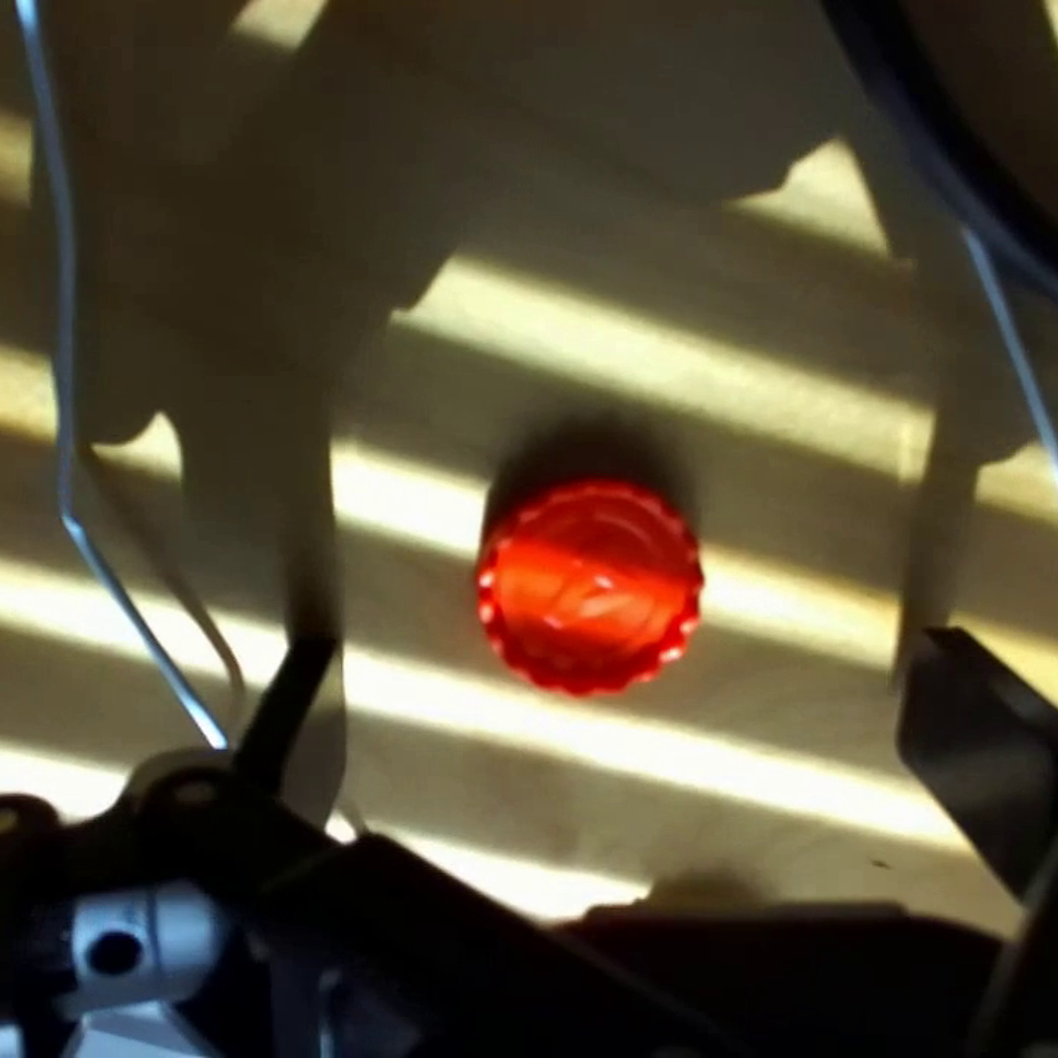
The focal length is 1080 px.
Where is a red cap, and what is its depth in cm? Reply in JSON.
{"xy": [588, 578], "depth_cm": 14.6}
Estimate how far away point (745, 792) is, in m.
0.167
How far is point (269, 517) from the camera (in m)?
0.146
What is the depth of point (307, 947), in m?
0.093
